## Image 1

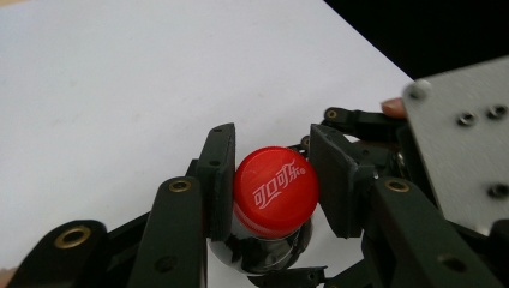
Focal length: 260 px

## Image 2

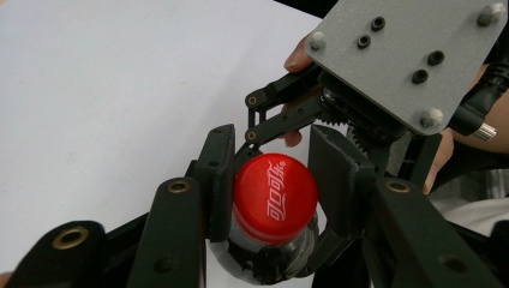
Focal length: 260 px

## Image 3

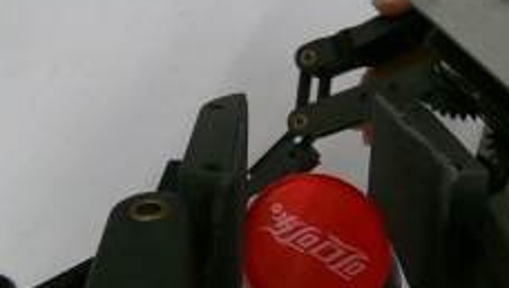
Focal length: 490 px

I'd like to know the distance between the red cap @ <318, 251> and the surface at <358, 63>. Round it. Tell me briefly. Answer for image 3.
approx 9 centimetres

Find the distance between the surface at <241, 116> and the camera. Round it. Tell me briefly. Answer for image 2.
About 33 centimetres from the camera.

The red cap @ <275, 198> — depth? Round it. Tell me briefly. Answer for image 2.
9 centimetres.

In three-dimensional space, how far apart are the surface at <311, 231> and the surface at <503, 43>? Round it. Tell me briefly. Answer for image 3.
About 5 centimetres apart.

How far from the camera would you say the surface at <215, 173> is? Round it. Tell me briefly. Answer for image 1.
Maybe 8 centimetres.

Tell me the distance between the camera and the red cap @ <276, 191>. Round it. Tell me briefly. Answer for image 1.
The depth is 10 centimetres.

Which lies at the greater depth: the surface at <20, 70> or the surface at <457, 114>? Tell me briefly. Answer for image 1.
The surface at <20, 70> is more distant.

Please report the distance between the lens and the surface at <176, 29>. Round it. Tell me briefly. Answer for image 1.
Close to 35 centimetres.

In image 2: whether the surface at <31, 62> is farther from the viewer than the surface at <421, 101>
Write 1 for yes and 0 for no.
1

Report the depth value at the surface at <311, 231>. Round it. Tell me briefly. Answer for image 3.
Somewhere near 9 centimetres.

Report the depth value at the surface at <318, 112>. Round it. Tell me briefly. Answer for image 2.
Maybe 16 centimetres.

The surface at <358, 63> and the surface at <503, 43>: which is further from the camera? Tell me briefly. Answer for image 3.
The surface at <358, 63> is the more distant one.

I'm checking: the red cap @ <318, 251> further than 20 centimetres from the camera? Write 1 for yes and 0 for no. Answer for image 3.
0

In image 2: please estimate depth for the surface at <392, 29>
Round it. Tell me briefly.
Roughly 10 centimetres from the viewpoint.

